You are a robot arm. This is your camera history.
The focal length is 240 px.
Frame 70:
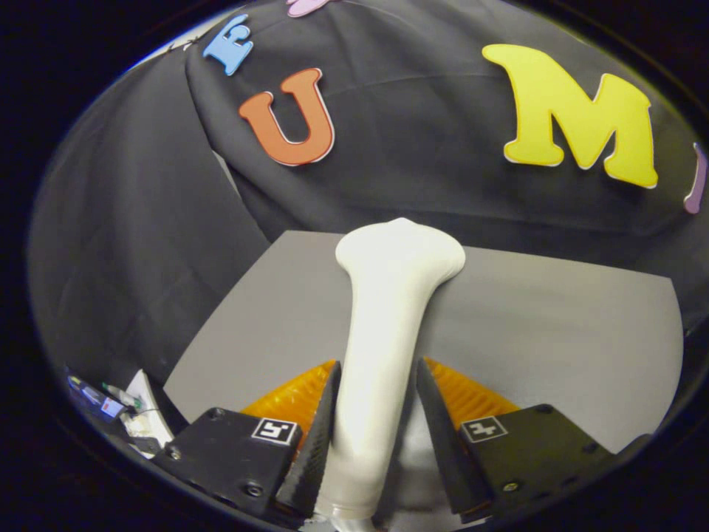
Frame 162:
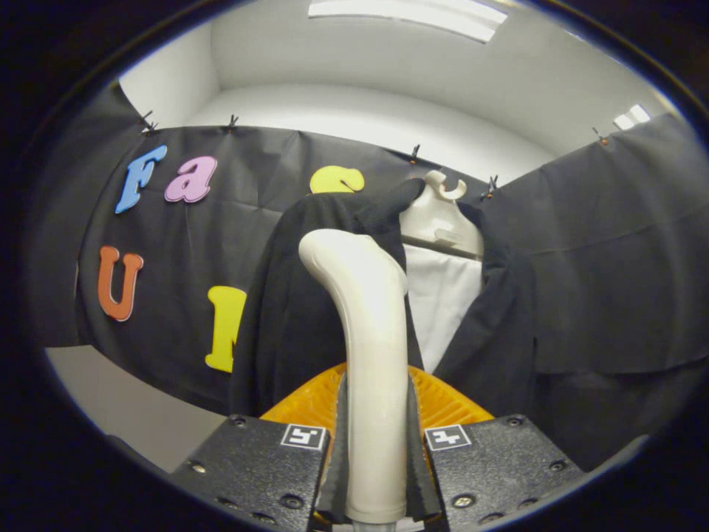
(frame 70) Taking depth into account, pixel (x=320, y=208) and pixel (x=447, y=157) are forty centimetres apart.
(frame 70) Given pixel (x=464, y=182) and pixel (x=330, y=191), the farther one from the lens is pixel (x=330, y=191).
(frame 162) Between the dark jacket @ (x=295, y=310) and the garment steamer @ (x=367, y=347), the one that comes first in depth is the garment steamer.
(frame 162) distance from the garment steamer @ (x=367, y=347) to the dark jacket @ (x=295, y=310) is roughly thirteen centimetres
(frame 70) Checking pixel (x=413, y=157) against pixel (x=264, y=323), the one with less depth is pixel (x=264, y=323).
